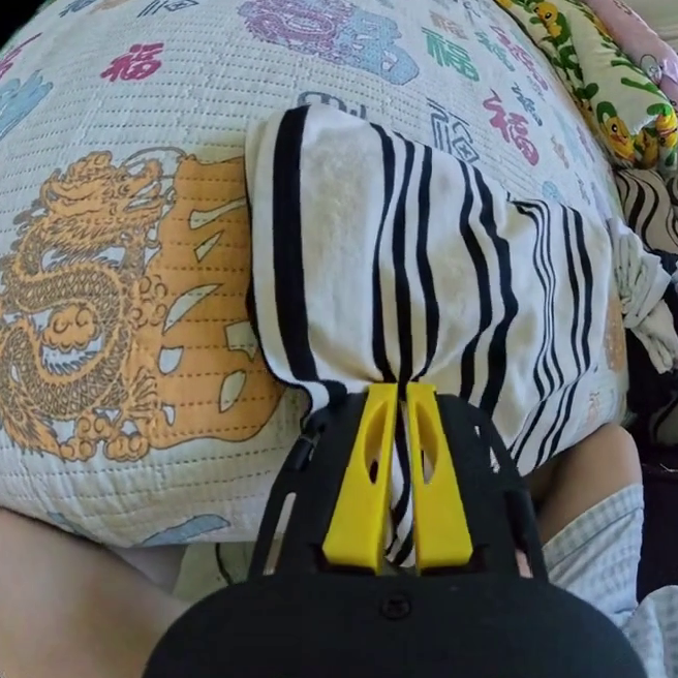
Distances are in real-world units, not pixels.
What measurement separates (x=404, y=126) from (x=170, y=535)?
36.5 cm

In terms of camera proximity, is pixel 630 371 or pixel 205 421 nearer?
pixel 205 421

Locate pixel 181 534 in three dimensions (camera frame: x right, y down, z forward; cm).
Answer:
(-11.2, 12.2, 15.3)

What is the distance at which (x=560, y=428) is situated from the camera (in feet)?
0.962

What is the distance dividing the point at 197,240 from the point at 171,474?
0.440 ft

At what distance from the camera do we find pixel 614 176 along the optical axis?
740 millimetres

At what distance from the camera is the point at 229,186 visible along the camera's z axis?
0.576 ft

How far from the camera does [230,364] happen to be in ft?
0.536

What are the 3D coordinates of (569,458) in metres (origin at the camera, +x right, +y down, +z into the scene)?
(0.423, 0.216, 0.392)

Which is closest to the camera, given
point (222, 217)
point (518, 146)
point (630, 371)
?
point (222, 217)

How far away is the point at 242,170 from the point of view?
17.9cm

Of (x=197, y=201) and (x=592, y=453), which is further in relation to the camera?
(x=592, y=453)

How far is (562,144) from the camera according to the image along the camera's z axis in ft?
1.409

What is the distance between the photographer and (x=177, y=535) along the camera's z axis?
153 mm

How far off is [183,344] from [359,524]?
0.449ft

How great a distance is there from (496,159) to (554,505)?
0.546 metres

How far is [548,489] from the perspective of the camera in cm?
39.3

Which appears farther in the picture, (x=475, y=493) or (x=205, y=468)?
(x=205, y=468)

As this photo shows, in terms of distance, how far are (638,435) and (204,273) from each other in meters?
1.166

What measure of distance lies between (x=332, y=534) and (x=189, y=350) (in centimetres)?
13.1

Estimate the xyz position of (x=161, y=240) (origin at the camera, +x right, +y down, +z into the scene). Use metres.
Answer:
(-0.108, -0.060, 0.157)

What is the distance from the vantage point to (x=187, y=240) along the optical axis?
0.163 m

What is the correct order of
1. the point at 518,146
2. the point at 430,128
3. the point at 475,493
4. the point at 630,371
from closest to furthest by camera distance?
the point at 475,493 → the point at 430,128 → the point at 518,146 → the point at 630,371
